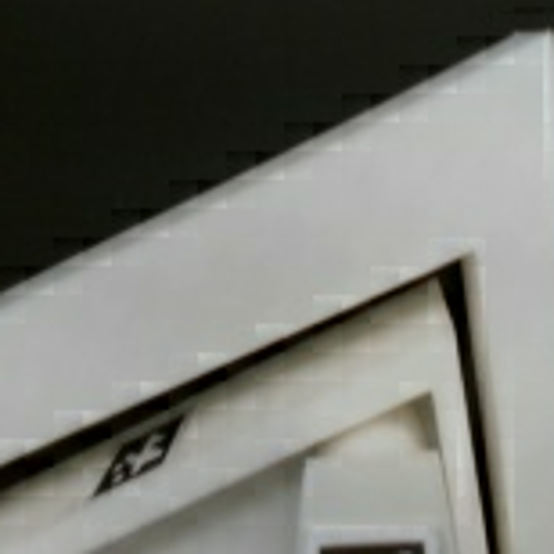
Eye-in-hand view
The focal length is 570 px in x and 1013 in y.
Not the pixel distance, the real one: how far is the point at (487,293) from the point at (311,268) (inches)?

1.4

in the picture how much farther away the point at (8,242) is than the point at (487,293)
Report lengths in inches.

1.7

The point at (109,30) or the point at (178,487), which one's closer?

point at (178,487)

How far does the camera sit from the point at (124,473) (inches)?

5.1

